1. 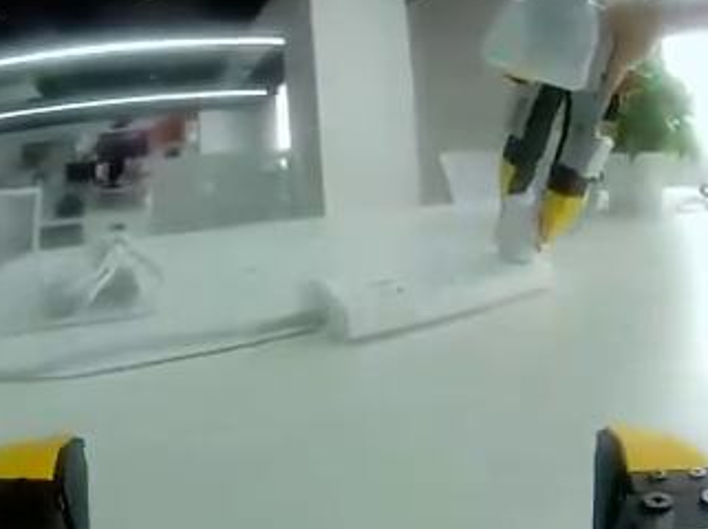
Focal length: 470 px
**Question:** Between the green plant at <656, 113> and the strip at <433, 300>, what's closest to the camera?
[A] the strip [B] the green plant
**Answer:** [A]

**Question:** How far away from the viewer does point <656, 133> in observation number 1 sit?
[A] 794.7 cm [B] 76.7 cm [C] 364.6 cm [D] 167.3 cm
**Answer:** [B]

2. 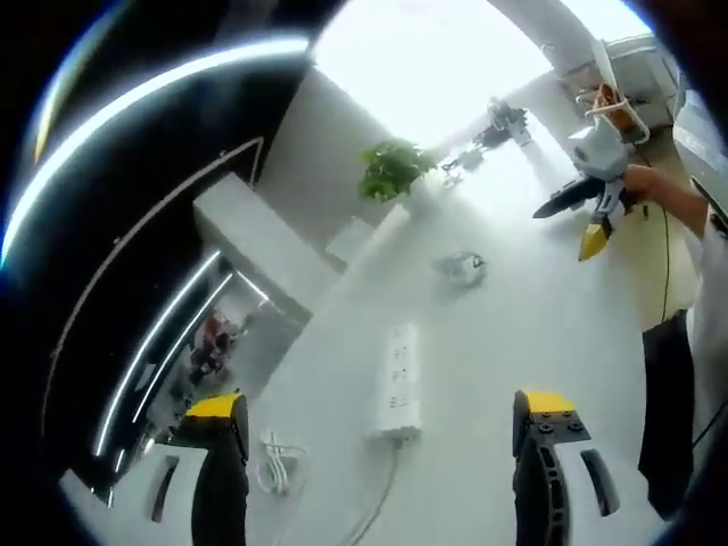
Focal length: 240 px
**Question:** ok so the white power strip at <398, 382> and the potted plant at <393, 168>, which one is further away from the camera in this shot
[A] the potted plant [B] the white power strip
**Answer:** [A]

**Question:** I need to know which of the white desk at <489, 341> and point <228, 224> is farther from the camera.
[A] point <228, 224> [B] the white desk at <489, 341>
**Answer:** [A]

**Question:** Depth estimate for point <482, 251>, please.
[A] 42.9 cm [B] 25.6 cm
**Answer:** [A]

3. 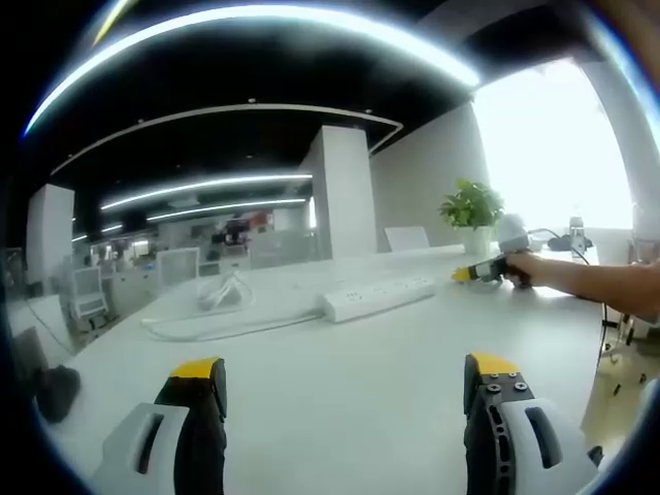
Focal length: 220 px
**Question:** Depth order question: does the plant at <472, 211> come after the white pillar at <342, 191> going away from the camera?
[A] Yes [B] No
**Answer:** [B]

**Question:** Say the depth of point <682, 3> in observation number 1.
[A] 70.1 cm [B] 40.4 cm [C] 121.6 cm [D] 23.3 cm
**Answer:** [D]

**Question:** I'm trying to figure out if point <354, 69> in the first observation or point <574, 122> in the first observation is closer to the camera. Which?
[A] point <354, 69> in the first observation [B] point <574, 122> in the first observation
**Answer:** [B]

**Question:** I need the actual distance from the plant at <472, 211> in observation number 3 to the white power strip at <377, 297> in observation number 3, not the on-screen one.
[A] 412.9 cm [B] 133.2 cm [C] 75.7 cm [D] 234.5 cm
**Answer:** [C]

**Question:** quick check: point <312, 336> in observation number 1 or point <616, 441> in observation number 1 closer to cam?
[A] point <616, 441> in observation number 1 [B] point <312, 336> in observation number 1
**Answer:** [A]

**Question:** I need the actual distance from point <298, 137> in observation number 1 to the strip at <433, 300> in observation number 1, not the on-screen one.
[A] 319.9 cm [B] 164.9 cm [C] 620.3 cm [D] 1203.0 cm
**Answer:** [A]

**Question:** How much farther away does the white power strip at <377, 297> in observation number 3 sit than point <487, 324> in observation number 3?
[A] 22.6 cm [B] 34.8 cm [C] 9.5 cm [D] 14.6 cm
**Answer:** [C]

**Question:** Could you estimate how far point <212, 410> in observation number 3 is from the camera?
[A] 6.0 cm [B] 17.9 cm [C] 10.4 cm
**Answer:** [A]

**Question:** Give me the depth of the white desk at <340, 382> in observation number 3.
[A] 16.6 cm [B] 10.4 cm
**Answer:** [A]

